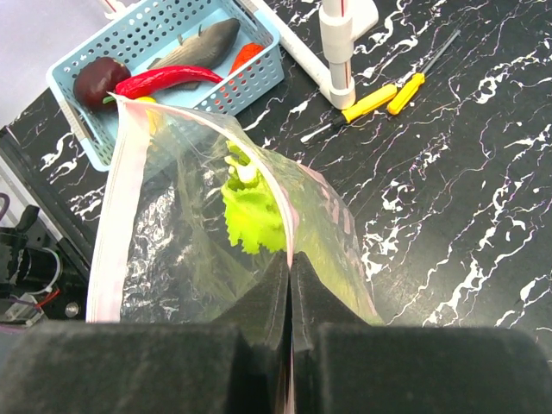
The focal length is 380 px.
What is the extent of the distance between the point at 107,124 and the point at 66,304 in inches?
10.62

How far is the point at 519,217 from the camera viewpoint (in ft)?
1.407

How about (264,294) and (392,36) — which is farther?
(392,36)

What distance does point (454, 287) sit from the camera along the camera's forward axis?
0.424 m

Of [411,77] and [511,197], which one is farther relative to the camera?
[411,77]

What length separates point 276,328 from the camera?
0.254 feet

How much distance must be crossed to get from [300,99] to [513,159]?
29.4 centimetres

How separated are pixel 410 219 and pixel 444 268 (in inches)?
2.78

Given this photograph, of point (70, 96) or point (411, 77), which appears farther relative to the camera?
point (70, 96)

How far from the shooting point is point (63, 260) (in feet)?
1.800

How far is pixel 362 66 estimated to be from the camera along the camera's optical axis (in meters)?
0.536

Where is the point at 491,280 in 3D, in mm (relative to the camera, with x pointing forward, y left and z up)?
(417, -249, -85)

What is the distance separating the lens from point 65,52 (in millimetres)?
689

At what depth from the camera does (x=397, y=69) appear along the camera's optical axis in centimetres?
52.2

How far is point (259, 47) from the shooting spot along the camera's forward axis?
0.542 m

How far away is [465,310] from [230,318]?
1.353 feet

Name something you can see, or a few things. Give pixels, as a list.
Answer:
- light-blue mesh basket (260, 76)

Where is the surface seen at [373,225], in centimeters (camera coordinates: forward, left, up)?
(46.7, -12.4, -2.4)
